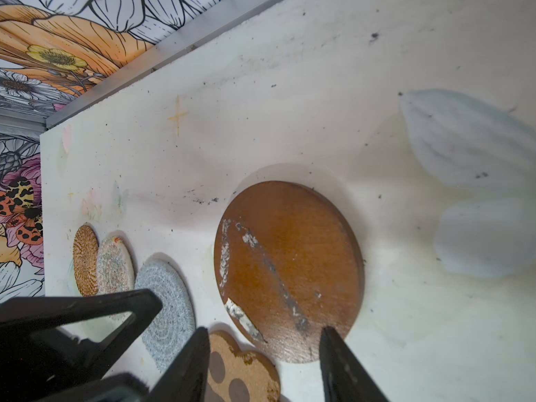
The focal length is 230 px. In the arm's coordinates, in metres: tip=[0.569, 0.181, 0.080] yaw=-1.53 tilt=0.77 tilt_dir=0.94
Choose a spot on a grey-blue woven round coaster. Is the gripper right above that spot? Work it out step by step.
Grey-blue woven round coaster: at (170, 329)
Going straight down, the gripper lands at: (314, 297)
Offset right in the image ≈ -0.153 m
Offset up in the image ≈ -0.065 m
Image right, in the arm's axes = (cos(yaw), sin(yaw)) = (cos(-1.53), sin(-1.53)) = (0.041, -0.999)
Image up, in the arm's axes = (-sin(yaw), cos(yaw)) = (0.999, 0.041)
Move = offset right × image right + offset up × image up = -0.153 × (0.041, -0.999) + (-0.065) × (0.999, 0.041) = (-0.071, 0.150) m
Goal = tip + move = (0.569, 0.181) + (-0.071, 0.150) = (0.498, 0.331) m
Length of the move = √((-0.071)² + 0.150²) = 0.166 m
Lined up (within 0.02 m)? 0.166 ≥ 0.02, so no
